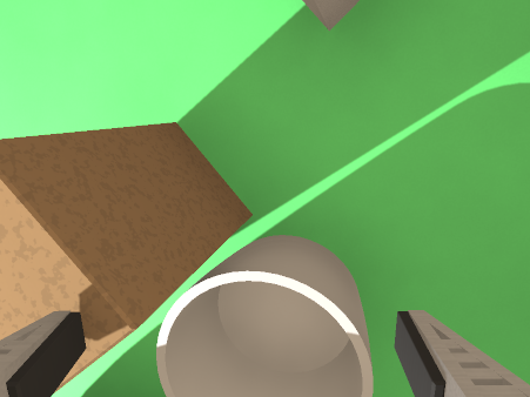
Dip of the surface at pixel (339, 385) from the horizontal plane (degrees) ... 85 degrees
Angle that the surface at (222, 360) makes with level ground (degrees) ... 84 degrees
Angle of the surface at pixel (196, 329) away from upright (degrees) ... 5 degrees
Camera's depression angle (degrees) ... 71 degrees
